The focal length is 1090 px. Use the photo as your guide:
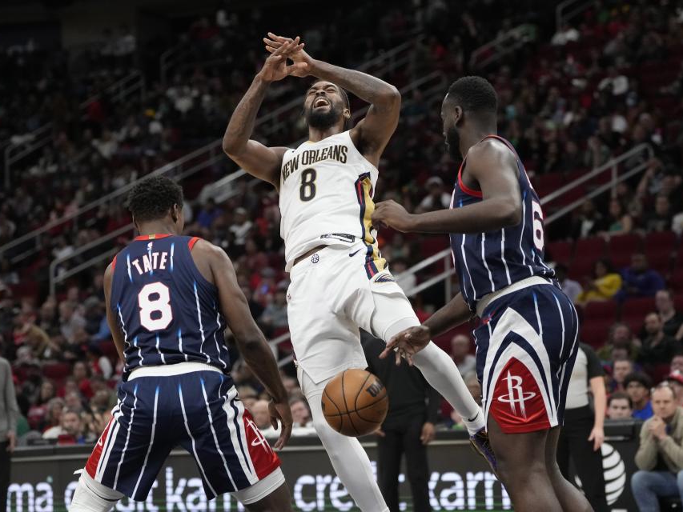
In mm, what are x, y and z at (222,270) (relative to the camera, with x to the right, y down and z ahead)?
(-562, 66, 5129)

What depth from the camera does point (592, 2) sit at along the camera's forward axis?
22.3 m

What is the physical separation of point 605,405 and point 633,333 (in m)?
4.21

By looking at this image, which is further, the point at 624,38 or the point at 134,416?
the point at 624,38

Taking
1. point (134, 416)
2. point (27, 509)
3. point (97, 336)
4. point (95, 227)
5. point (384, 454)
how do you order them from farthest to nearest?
point (95, 227) → point (97, 336) → point (27, 509) → point (384, 454) → point (134, 416)

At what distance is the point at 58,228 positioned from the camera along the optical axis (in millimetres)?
22402

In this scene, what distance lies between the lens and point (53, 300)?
19.0m

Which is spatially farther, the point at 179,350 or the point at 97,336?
the point at 97,336

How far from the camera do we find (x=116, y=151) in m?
23.9

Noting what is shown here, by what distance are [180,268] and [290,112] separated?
1811 cm

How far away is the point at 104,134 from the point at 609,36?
37.0 ft

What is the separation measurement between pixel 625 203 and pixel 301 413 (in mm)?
6274

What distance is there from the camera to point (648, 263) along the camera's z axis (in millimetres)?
14205

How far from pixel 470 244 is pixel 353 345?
4.02 ft

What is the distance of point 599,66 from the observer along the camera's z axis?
1904 centimetres

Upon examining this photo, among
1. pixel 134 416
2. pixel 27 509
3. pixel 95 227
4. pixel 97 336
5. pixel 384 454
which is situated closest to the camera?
pixel 134 416

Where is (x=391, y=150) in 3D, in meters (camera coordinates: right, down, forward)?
(0.89, -1.90, 19.51)

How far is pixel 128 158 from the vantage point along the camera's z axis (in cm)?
2349

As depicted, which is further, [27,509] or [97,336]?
[97,336]

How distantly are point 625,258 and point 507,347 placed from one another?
10.3m

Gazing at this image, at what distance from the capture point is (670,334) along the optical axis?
12767 millimetres

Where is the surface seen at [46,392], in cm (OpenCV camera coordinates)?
(-414, 192, 1529)

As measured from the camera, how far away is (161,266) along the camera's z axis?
5132mm
